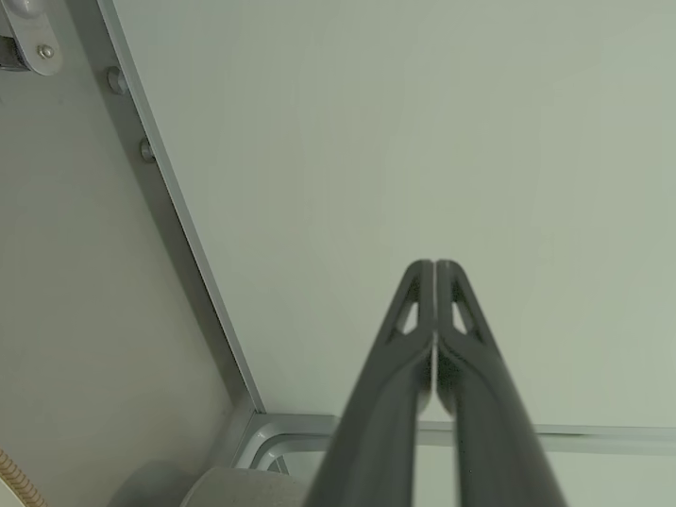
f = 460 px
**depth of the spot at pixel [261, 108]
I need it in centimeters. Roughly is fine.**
60 cm

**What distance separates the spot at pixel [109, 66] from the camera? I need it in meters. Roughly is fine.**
0.68 m

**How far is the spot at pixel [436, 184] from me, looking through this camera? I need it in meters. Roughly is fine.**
0.60 m

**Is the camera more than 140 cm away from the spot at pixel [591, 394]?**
No

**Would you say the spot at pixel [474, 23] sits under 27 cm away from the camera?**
No

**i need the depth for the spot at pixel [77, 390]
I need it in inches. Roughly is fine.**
25 in

